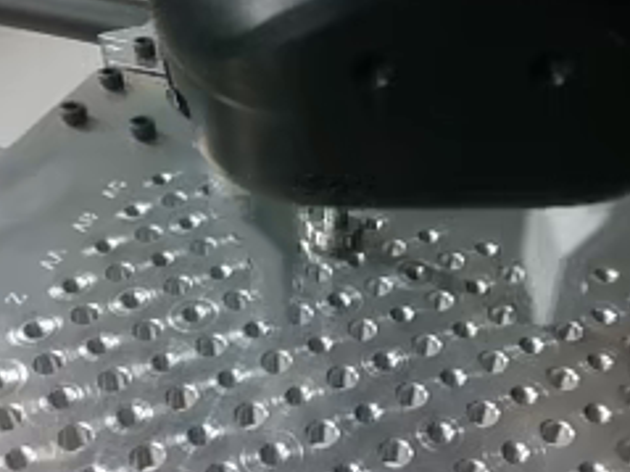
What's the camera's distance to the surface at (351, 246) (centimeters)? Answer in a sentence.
Relative to the camera, the surface at (351, 246) sits at a depth of 27.0 cm.
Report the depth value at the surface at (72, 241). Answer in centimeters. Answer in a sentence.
Measured from the camera, the surface at (72, 241) is 27.2 cm away.
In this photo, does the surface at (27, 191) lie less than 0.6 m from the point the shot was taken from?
Yes.
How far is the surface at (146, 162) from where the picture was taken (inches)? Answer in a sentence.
The z-distance from the camera to the surface at (146, 162) is 12.1 in.
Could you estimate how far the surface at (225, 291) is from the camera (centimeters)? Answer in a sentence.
The estimated depth of the surface at (225, 291) from the camera is 25.4 cm.
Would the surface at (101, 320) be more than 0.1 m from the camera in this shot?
Yes.
